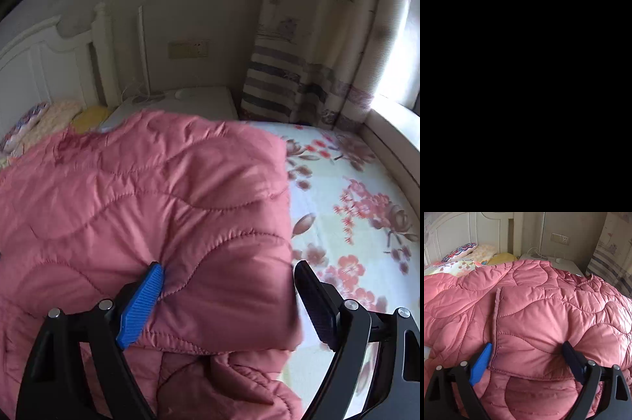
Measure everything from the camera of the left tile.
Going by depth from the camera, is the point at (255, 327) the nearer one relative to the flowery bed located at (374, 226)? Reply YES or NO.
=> YES.
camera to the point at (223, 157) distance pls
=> 145 millimetres.
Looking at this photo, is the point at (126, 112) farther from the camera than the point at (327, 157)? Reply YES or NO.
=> YES.
